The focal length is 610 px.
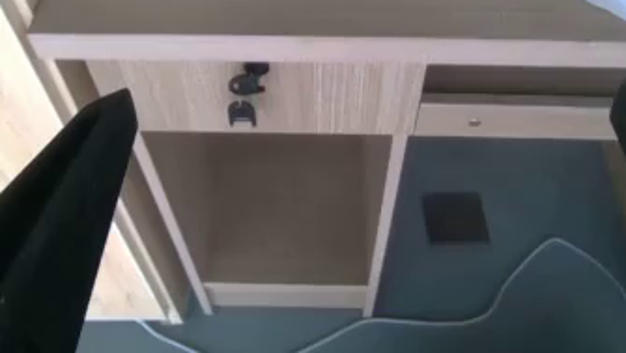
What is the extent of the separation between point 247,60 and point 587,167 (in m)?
0.984

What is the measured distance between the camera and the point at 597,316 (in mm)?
1092

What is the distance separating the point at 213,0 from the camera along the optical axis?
1.645 ft

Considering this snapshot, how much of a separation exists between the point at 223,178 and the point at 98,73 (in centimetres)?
55.4

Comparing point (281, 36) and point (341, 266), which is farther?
point (341, 266)

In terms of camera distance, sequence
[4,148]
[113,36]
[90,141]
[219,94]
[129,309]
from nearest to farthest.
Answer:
[90,141], [113,36], [219,94], [4,148], [129,309]

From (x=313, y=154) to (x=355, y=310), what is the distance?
0.939 feet

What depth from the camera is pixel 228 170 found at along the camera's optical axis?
1091 mm

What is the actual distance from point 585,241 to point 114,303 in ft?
2.778

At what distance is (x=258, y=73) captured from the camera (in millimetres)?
523

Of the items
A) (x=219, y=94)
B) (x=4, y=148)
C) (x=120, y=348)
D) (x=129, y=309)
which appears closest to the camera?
(x=219, y=94)

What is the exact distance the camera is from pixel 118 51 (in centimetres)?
49.2

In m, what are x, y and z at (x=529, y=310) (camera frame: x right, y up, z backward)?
(0.380, -0.236, -1.094)

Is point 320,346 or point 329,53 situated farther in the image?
point 320,346

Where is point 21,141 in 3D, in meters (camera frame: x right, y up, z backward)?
(-0.285, 0.035, -0.596)

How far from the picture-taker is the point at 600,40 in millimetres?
482

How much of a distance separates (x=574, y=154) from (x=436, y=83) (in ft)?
2.697

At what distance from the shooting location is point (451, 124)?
597 mm

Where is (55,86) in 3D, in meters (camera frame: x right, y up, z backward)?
(-0.230, 0.080, -0.542)

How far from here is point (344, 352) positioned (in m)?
1.055

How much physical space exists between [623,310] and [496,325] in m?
0.232

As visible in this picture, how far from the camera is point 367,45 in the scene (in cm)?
48.7
